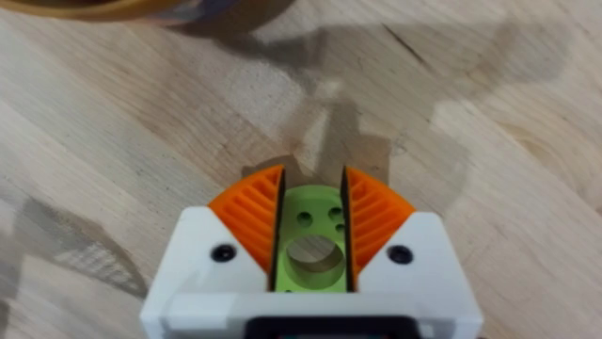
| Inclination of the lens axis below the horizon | 74 deg |
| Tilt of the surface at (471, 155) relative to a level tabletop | 0 deg |
